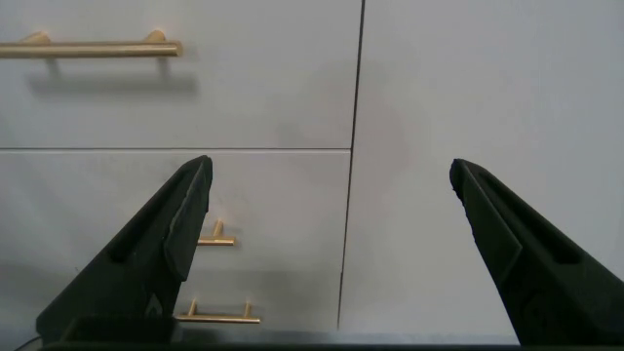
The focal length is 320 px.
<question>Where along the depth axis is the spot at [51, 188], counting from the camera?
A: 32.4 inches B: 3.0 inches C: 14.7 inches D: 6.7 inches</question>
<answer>C</answer>
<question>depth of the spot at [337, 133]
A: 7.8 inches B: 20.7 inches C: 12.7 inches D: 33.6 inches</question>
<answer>C</answer>
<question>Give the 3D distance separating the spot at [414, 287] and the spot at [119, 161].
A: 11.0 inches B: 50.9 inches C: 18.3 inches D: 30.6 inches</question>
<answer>C</answer>
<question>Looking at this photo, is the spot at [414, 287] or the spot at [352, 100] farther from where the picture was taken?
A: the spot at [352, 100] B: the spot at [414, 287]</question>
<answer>B</answer>
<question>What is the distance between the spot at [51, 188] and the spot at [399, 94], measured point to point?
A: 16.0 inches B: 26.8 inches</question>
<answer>A</answer>
